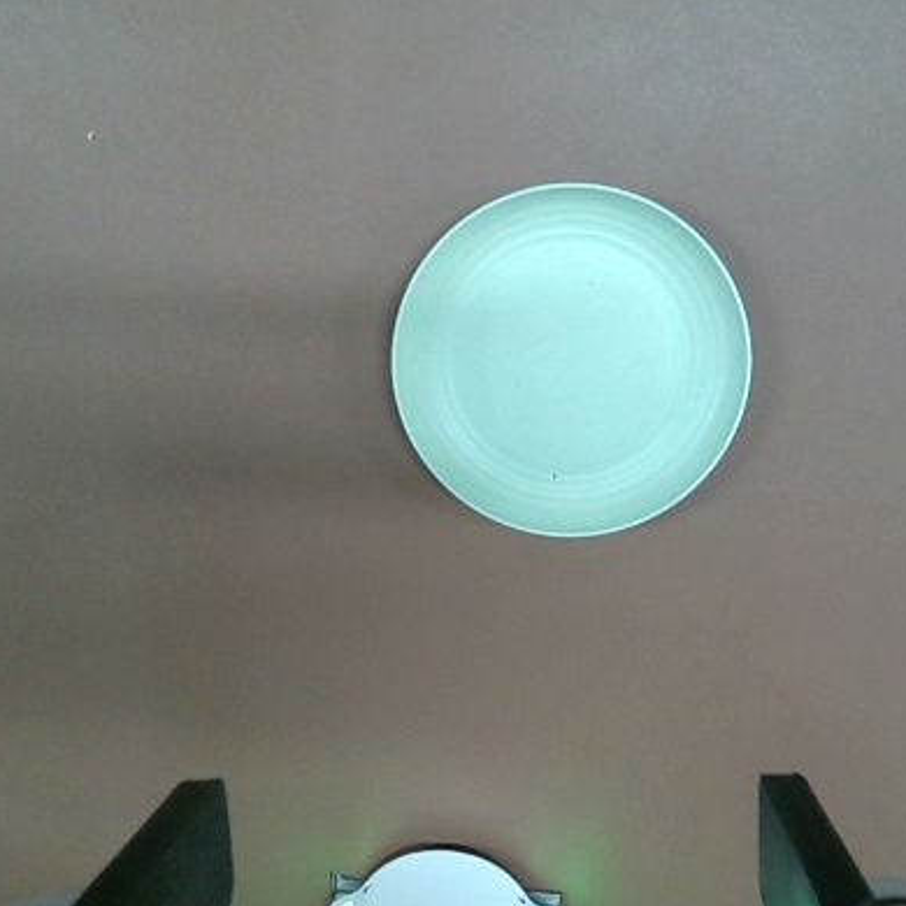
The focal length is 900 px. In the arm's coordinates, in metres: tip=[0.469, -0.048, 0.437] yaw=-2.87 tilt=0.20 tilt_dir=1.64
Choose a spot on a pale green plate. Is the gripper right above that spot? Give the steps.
Pale green plate: pixel (572, 333)
Spot straight below the gripper: (556, 352)
Error right in the picture: about 0.010 m
Error up in the picture: about 0.013 m
Picture right, in the arm's axes = (cos(yaw), sin(yaw)) = (cos(-2.87), sin(-2.87)) = (-0.963, -0.268)
Picture up, in the arm's axes = (-sin(yaw), cos(yaw)) = (0.268, -0.963)
Move = error right * picture right + error up * picture up = 0.010 * (-0.963, -0.268) + 0.013 * (0.268, -0.963) = (-0.006, -0.015) m
New position = tip + move = (0.469, -0.048) + (-0.006, -0.015) = (0.463, -0.063) m
Length of the move = sqrt((-0.006)^2 + (-0.015)^2) = 0.016 m
Lined up (within 0.02 m)? 0.016 < 0.02, so yes
